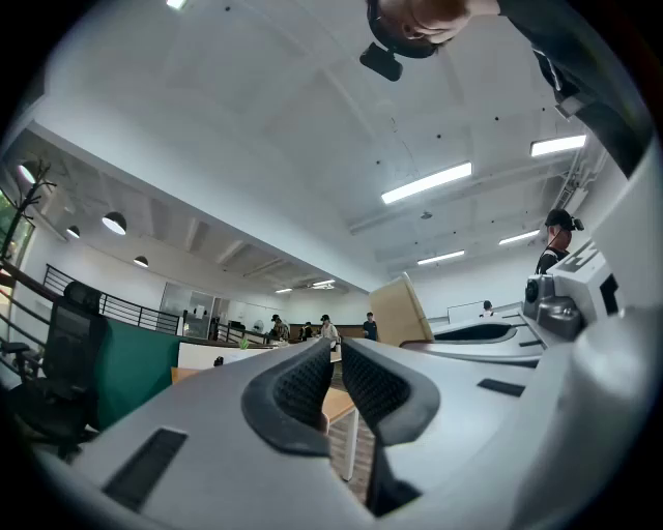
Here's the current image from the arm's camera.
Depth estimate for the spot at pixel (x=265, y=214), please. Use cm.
The spot at pixel (x=265, y=214) has a depth from the camera of 182.4 centimeters.
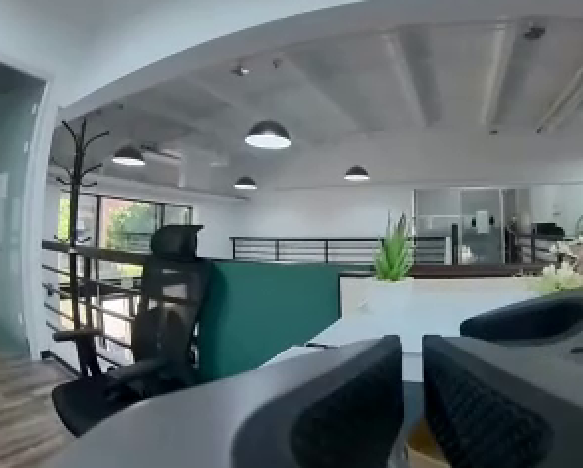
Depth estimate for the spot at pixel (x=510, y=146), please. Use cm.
The spot at pixel (x=510, y=146) has a depth from the camera of 411.1 centimeters.
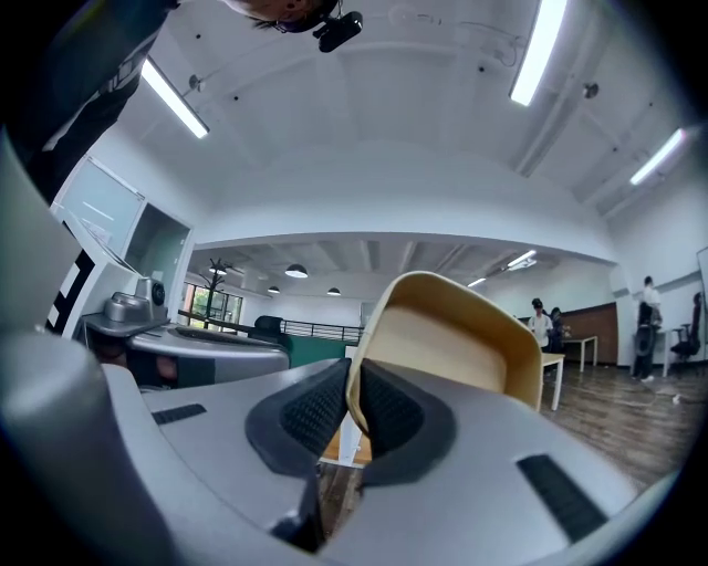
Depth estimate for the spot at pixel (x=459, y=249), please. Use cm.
The spot at pixel (x=459, y=249) has a depth from the camera of 410.9 centimeters.
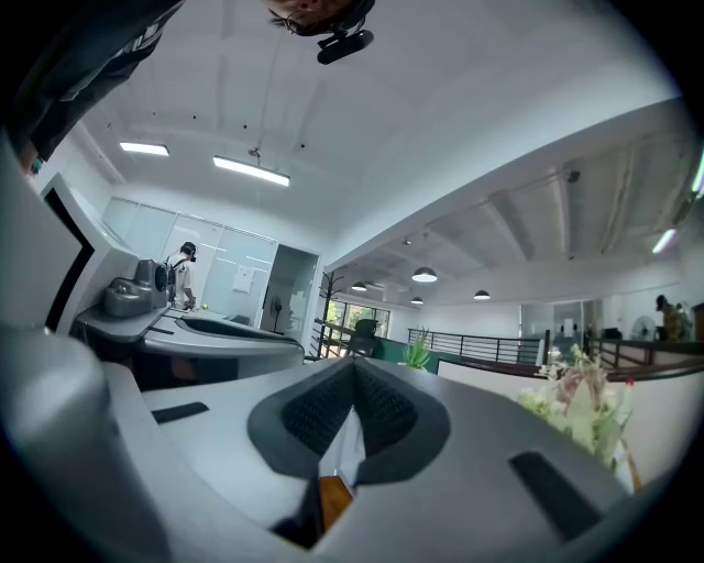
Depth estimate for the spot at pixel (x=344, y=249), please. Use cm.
The spot at pixel (x=344, y=249) has a depth from the camera of 283.3 centimeters.
